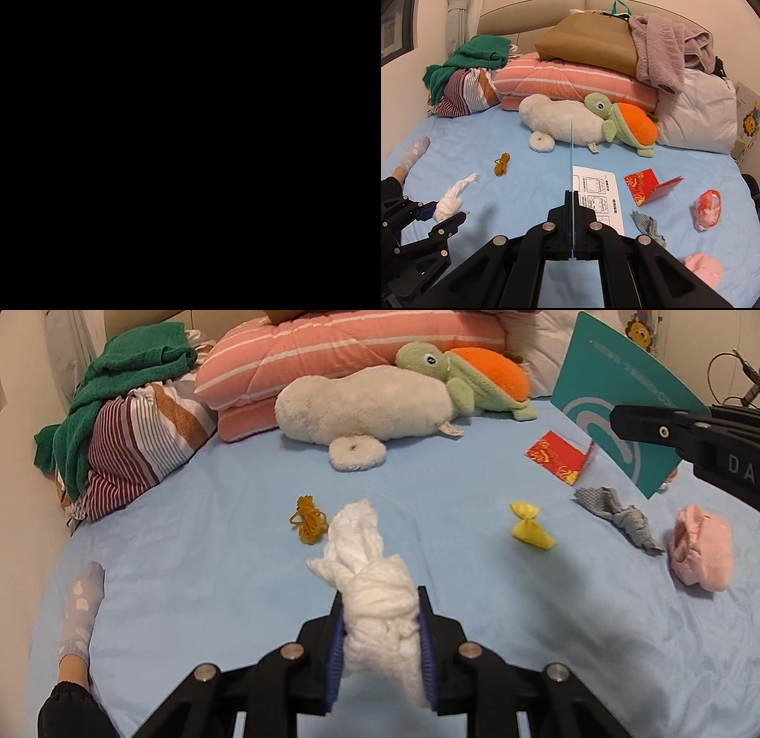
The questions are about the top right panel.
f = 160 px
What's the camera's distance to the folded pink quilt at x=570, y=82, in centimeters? Looks like 47.0 cm.
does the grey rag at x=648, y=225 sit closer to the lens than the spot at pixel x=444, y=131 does Yes
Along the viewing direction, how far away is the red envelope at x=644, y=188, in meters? About 0.336 m.
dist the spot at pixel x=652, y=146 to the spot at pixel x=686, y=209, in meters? My estimate is 0.224 m.
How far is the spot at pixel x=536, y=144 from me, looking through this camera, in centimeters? Somewhere near 42.1 cm.
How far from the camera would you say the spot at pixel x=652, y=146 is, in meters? It's about 0.439 m away.
